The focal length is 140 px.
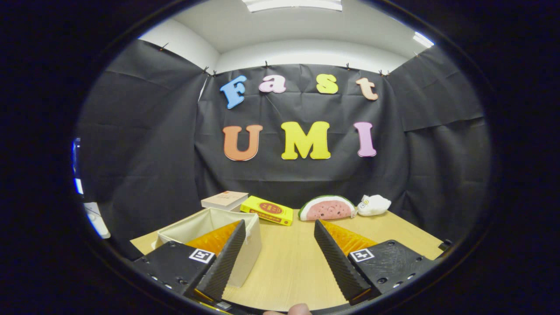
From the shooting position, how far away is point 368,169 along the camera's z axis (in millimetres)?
948

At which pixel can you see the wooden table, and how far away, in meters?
(292, 263), 0.307 meters

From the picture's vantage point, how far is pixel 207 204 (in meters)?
0.614

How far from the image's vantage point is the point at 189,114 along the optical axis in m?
0.929

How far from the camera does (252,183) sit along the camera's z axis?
102.3 centimetres

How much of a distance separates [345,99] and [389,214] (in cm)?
101.6

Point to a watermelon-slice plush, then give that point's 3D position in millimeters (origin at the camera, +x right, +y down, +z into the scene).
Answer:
(327, 208), at (216, 284, 649)

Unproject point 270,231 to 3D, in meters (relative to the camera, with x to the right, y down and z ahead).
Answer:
(-0.059, 0.359, 0.538)

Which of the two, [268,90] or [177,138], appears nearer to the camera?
[177,138]

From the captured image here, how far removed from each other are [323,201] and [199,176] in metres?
0.988

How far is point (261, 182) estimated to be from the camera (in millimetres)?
1018

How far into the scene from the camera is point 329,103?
39.14 inches

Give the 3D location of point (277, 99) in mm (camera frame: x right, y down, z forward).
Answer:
(-53, -548, 1033)

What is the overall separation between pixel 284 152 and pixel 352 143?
526 millimetres

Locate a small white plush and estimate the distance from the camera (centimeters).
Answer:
(373, 204), 60.8 centimeters

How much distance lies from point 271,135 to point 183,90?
2.983ft

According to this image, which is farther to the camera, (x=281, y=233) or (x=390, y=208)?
(x=390, y=208)

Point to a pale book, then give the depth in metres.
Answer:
[225, 200], 0.699 metres

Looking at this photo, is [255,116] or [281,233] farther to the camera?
[255,116]

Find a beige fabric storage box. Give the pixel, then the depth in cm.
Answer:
(209, 224), 39.7 cm

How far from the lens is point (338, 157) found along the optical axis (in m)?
0.977

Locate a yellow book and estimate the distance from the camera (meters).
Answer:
[267, 210], 0.650 meters

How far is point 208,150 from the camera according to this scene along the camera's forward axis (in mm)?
1030
